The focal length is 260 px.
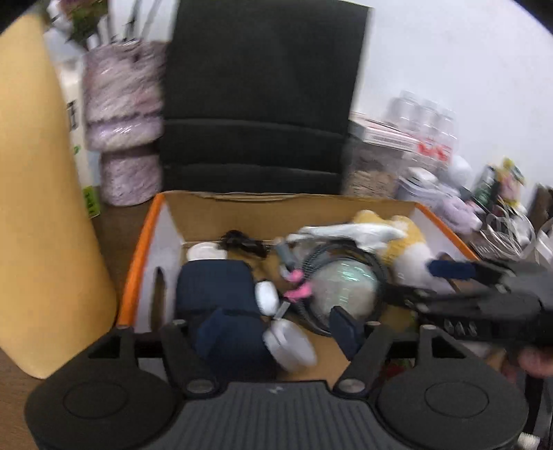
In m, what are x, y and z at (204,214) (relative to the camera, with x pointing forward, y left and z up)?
(0.258, 0.076, 0.038)

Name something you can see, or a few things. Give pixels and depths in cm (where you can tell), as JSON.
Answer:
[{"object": "yellow thermos", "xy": [41, 208]}, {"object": "navy pouch", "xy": [214, 287], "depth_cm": 20.2}, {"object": "open orange-rimmed cardboard box", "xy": [138, 263], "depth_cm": 15.3}, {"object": "large white bottle cap", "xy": [290, 346]}]

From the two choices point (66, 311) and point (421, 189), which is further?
point (421, 189)

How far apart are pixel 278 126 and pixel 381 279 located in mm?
225

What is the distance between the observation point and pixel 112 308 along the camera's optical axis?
183 mm

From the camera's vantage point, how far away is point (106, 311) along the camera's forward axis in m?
0.17

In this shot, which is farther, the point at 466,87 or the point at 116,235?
the point at 466,87

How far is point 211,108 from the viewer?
0.905ft

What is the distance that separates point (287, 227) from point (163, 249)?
0.14 metres

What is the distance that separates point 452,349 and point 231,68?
330 mm

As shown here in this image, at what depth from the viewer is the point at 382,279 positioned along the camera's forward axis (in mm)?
218

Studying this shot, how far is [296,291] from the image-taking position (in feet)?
0.68

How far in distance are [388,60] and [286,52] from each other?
24.2 centimetres

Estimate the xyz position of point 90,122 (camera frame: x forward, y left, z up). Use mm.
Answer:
(227, 234, 160)

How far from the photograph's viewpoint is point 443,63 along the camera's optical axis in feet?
1.12

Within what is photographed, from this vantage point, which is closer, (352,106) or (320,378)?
(320,378)

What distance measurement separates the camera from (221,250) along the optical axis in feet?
0.85

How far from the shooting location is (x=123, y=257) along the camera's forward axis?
0.821 ft
